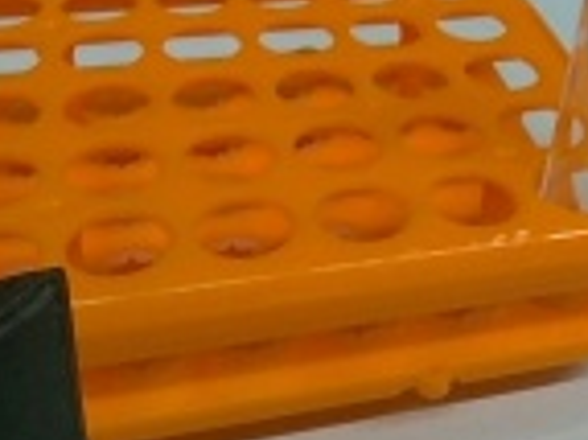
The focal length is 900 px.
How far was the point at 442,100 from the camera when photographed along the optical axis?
0.203 metres

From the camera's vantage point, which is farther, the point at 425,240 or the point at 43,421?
the point at 425,240

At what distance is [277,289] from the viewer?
0.162 metres

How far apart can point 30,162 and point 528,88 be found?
0.110m

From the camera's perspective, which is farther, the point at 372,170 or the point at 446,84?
the point at 446,84

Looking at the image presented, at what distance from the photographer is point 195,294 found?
0.160 meters

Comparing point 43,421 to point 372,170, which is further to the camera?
point 372,170

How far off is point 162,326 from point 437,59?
9.9cm

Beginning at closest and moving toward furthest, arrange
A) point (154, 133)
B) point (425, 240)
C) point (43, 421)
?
point (43, 421) → point (425, 240) → point (154, 133)

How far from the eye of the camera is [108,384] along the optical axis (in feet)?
0.570

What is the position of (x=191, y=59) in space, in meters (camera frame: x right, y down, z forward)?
(-0.023, -0.037, 0.217)

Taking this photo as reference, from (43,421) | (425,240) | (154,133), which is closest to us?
(43,421)

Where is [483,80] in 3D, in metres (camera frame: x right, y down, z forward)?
(0.046, -0.034, 0.215)

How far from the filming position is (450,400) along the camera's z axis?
198 millimetres

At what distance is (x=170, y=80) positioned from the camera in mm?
209

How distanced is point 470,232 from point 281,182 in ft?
0.128

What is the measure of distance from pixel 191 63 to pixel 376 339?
3.17 inches

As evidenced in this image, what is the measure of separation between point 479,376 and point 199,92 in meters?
0.089

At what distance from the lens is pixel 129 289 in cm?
15.9

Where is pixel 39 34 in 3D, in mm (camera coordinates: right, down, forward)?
(-59, -43, 224)

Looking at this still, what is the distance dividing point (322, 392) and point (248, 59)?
0.082m

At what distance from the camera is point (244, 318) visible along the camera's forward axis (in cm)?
16.3

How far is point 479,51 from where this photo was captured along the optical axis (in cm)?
21.9
